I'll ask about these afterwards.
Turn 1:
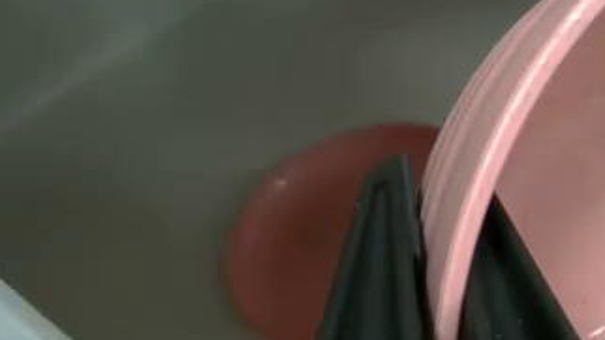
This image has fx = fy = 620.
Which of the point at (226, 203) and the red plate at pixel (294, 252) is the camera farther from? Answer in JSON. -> {"value": "point at (226, 203)"}
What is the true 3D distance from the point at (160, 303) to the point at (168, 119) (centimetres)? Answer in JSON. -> {"value_cm": 16.9}
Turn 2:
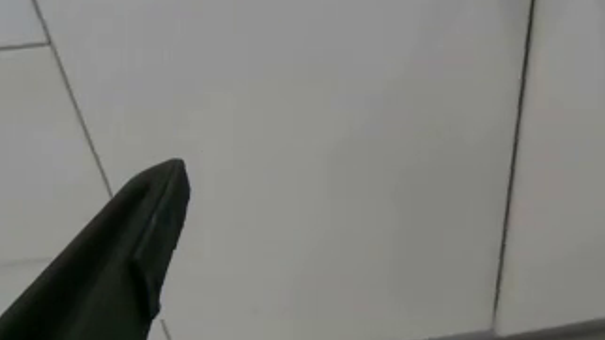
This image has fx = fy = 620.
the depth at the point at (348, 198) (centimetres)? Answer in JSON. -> {"value_cm": 58.7}
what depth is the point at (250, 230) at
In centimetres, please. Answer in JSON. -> {"value_cm": 60.2}
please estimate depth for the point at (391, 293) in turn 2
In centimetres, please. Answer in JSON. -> {"value_cm": 66.6}
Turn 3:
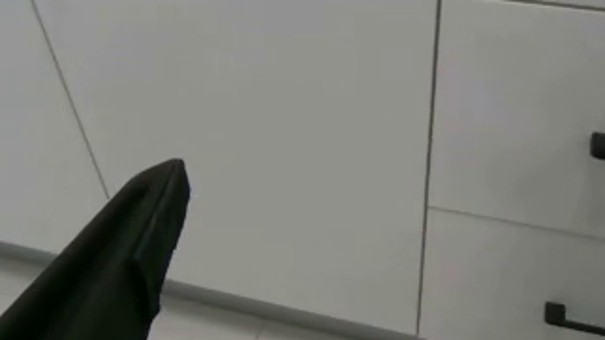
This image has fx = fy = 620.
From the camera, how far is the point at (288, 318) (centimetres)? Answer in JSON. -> {"value_cm": 81.3}
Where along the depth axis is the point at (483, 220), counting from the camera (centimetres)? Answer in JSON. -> {"value_cm": 54.8}
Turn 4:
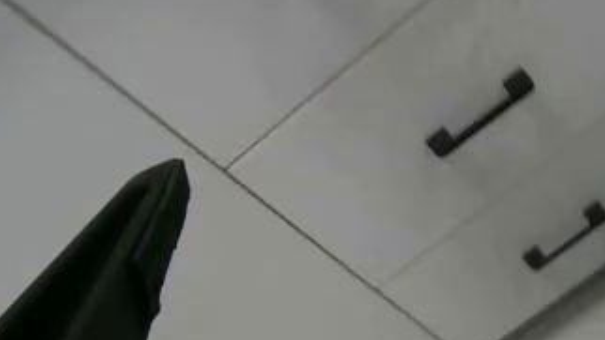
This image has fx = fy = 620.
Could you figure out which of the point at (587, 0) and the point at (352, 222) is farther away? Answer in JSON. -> {"value": "point at (352, 222)"}
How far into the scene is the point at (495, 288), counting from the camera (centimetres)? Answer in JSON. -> {"value_cm": 60.7}
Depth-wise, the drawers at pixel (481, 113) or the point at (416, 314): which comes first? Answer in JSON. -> {"value": "drawers at pixel (481, 113)"}
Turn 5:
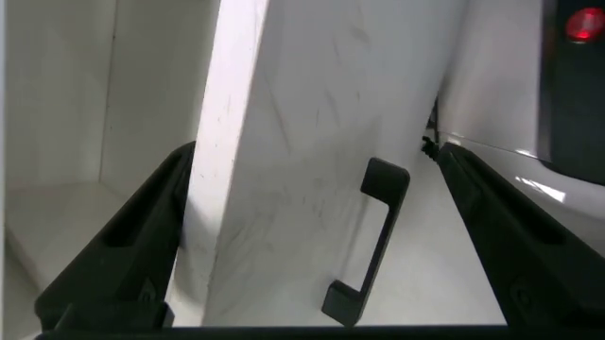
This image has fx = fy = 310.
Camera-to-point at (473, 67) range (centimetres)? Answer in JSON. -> {"value_cm": 30.5}
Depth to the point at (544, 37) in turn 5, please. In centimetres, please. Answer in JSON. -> {"value_cm": 27.2}
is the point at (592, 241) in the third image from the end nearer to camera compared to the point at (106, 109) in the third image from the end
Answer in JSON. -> {"value": true}
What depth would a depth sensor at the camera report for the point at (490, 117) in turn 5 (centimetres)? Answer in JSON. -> {"value_cm": 30.6}
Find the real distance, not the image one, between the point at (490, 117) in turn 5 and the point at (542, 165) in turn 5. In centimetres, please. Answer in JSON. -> {"value_cm": 6.6}
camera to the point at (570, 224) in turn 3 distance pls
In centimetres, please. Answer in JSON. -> {"value_cm": 51.3}
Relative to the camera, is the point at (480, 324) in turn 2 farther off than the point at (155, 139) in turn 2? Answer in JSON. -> {"value": true}
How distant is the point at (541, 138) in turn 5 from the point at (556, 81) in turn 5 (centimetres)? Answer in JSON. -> {"value_cm": 5.1}
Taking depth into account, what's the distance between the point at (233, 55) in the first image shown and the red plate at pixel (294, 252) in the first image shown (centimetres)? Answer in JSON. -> {"value_cm": 23.7}
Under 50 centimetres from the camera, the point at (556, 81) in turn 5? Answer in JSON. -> {"value": true}
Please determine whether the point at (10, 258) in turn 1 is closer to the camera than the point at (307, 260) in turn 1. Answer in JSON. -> {"value": false}
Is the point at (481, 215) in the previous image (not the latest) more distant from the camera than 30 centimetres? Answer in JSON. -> {"value": true}
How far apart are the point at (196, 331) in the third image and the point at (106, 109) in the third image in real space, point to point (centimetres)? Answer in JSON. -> {"value_cm": 32.5}
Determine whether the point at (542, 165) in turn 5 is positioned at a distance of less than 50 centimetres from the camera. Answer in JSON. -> {"value": true}
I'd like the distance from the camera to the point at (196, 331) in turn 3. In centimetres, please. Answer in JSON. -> {"value_cm": 82.6}
